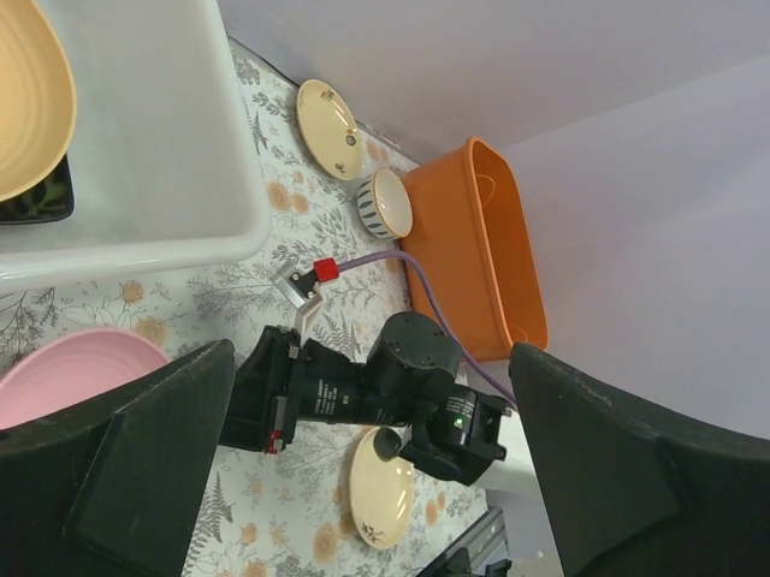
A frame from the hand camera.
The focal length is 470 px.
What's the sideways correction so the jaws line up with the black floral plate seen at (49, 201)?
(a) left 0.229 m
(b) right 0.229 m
a
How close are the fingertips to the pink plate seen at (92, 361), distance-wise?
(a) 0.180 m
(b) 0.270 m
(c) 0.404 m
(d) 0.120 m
b
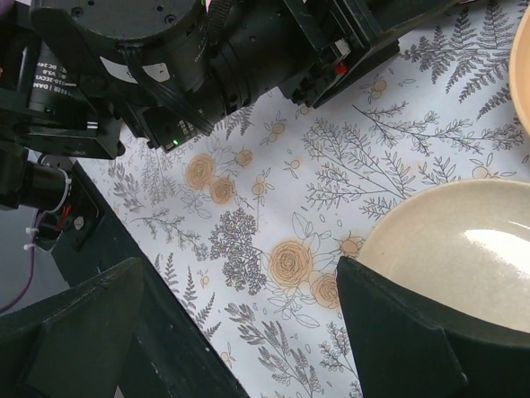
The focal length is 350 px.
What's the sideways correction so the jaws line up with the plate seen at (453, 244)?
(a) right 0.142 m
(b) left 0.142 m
a
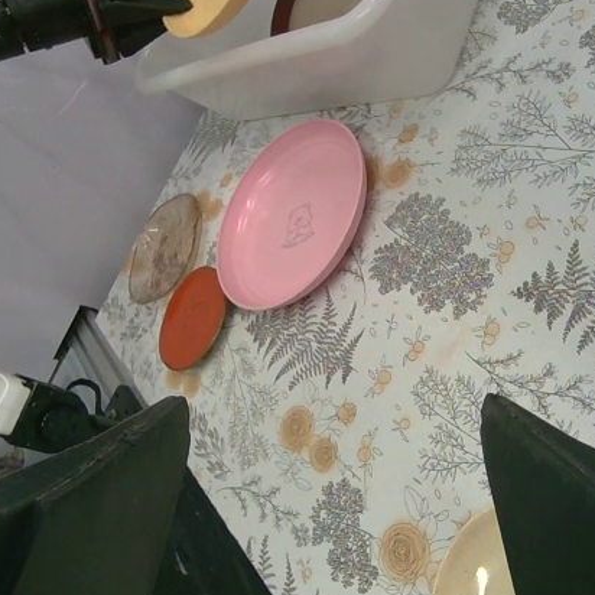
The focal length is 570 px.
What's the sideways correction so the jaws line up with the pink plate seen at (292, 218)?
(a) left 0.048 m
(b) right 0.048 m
a
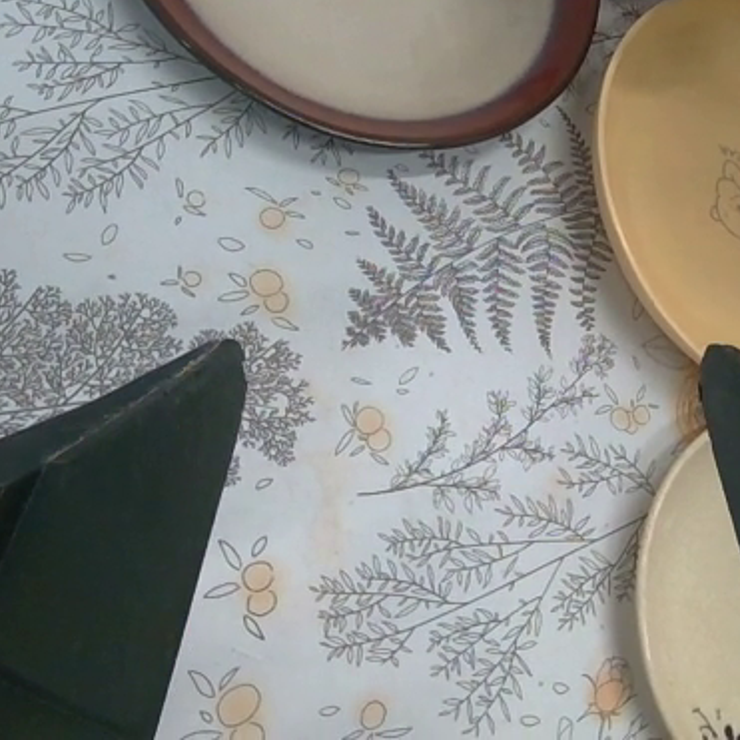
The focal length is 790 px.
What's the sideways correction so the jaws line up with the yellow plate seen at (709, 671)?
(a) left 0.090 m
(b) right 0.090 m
b
